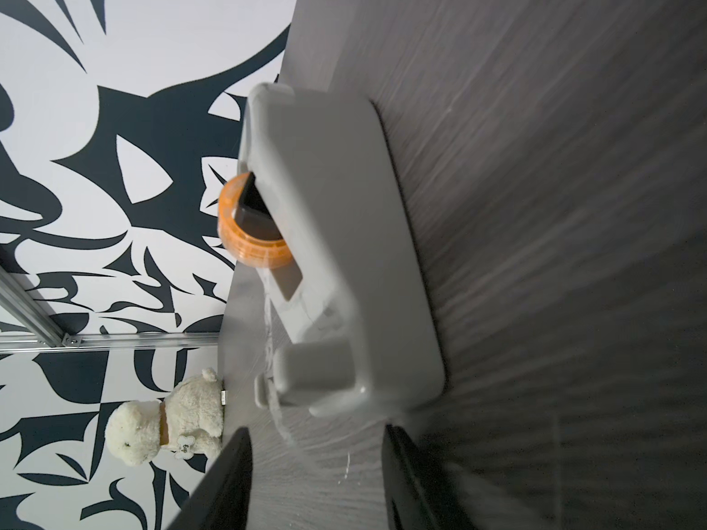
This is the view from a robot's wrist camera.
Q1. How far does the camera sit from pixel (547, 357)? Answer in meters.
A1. 0.064

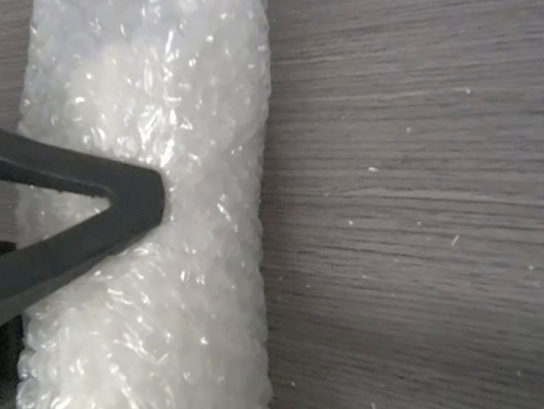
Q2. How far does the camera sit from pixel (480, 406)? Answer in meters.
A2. 0.142

